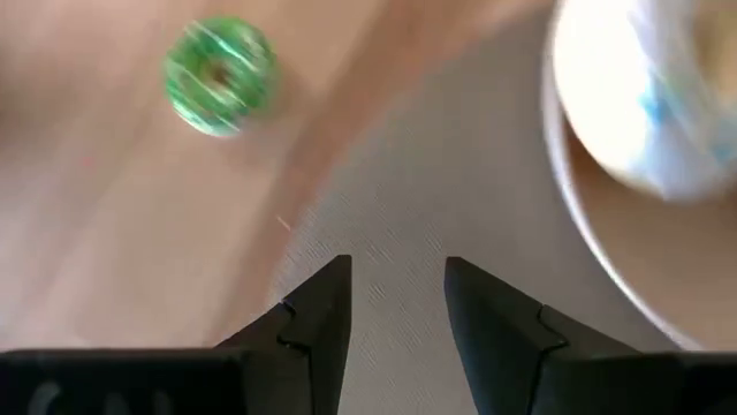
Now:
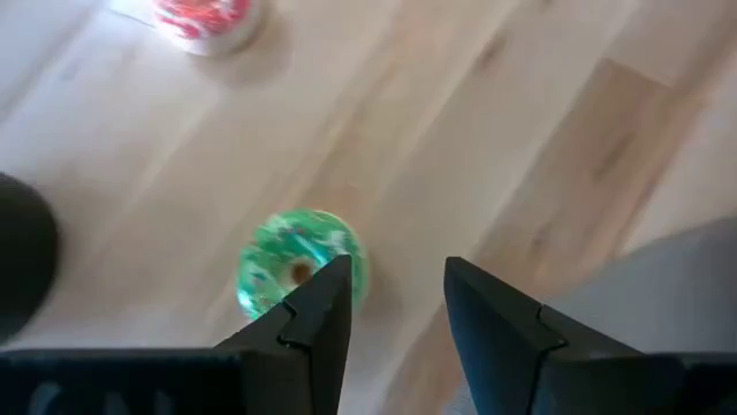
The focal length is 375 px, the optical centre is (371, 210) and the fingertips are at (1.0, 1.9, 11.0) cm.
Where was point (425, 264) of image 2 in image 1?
[319, 55]
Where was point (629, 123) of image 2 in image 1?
out of view
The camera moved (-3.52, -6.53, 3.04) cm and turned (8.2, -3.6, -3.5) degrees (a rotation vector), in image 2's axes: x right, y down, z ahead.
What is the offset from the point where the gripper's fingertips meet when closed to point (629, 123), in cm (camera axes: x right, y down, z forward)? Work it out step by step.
In image 1: out of view, so can't triangulate
Estimated depth ~ 15.9 cm
Right of the camera ~ 11.1 cm
Down from the camera ~ -3.7 cm
From the fingertips = (right, down, depth) - fingertips = (11.1, -3.7, 15.9) - (1.0, 1.9, 11.0) = (10.1, -5.6, 4.9) cm
Between the fingers? no
